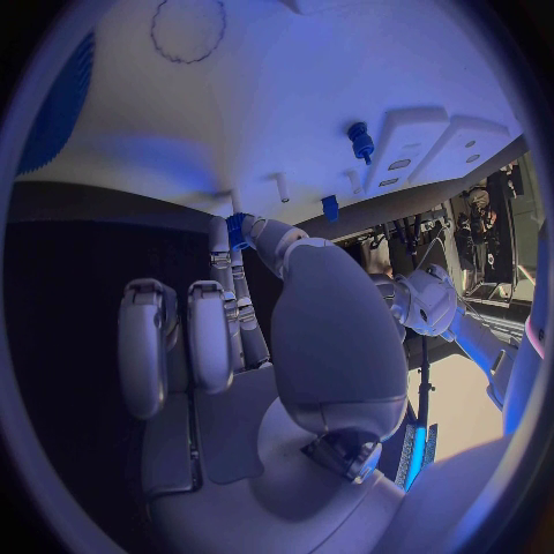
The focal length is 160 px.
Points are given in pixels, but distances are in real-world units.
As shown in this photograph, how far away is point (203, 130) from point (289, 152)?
0.060m

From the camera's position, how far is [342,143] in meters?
0.095

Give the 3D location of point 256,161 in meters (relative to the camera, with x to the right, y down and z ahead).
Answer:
(-0.011, -0.066, 0.100)

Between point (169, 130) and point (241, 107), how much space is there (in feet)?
0.123

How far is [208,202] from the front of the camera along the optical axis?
13.1cm

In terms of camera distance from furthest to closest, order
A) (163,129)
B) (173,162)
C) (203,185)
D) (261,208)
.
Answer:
(261,208) → (203,185) → (173,162) → (163,129)

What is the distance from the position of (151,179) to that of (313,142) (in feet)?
0.367

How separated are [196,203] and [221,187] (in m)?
0.028

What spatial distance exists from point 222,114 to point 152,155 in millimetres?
43

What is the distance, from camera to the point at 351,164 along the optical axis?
122 millimetres

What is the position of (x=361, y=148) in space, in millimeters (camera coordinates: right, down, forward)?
(58, -67, 79)

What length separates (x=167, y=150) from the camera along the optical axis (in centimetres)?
6.5

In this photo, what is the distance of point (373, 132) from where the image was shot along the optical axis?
81 mm

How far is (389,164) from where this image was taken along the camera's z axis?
108mm

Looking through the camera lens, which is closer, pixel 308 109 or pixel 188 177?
pixel 308 109

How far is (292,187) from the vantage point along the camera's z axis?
150mm

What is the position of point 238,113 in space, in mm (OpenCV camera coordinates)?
(-17, -65, 61)

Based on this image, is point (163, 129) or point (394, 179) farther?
point (394, 179)

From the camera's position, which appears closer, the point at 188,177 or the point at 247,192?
the point at 188,177

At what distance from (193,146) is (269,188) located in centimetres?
8.3

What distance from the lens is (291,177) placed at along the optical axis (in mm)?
130

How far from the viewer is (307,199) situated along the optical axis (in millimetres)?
184

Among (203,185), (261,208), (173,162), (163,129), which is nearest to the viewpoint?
(163,129)
